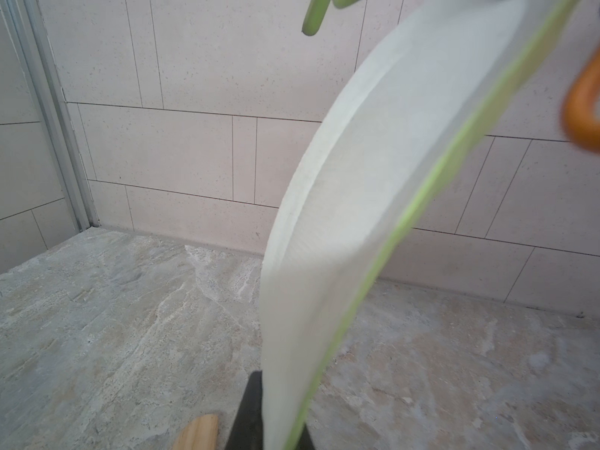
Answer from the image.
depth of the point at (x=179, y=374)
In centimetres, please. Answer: roughly 21.6 centimetres
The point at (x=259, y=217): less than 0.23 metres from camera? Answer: no
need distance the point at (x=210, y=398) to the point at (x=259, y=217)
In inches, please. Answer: roughly 10.1 inches
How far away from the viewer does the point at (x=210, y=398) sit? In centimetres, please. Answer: roughly 20.1 centimetres
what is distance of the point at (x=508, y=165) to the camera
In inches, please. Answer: roughly 13.4 inches
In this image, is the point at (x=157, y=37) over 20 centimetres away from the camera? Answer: yes
